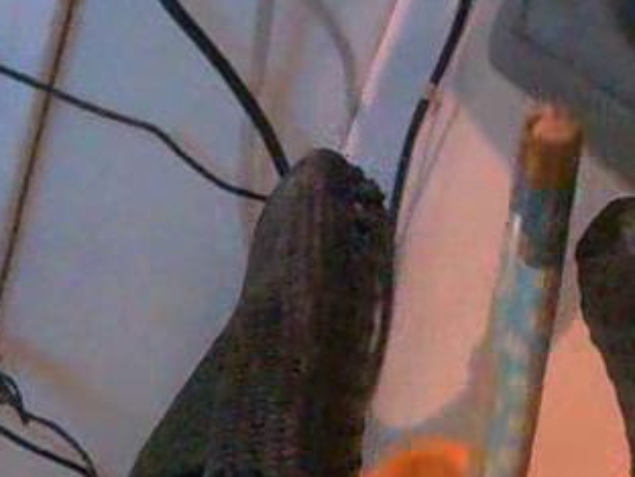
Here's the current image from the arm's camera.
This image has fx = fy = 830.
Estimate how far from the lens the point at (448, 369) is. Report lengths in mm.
356 millimeters

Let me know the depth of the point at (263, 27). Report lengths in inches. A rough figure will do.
17 inches

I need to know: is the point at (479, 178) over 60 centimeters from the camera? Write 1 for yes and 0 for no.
0

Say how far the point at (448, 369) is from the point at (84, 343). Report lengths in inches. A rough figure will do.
10 inches

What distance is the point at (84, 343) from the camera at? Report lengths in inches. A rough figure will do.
20 inches

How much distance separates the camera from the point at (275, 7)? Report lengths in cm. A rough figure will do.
43 centimeters

